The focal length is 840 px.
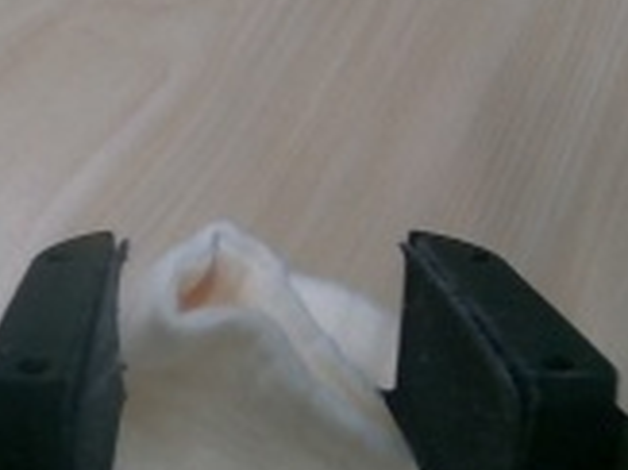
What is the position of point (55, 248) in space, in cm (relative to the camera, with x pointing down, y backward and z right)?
(0.2, -9.5, -3.0)

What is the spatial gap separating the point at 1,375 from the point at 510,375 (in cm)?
4.5

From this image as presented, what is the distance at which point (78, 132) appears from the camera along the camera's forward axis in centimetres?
17.0

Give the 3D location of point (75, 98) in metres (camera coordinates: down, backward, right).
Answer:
(-0.029, -0.175, -0.051)

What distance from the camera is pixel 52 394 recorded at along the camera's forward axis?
0.069 metres

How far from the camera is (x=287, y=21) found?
21.2 centimetres

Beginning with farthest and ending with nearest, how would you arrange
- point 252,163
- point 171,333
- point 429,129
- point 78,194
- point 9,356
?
point 429,129 > point 252,163 > point 78,194 > point 171,333 > point 9,356

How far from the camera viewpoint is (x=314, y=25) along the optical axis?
0.704 ft

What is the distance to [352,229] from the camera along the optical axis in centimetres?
18.4

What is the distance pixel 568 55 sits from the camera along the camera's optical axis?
24.5 centimetres

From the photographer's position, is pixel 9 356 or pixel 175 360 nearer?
pixel 9 356

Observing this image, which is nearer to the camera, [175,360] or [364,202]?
[175,360]

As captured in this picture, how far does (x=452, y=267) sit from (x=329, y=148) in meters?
0.101

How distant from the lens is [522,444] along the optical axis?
0.076 m

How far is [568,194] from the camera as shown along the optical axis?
0.215m

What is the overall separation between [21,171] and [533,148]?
0.126 metres

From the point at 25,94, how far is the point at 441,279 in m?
0.112

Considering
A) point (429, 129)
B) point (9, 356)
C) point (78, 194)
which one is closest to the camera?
point (9, 356)

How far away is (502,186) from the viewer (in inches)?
8.18

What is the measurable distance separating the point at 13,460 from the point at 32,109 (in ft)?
0.376

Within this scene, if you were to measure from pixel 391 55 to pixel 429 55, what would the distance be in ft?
0.038

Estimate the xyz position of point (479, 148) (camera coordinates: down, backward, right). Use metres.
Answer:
(-0.021, -0.212, 0.039)
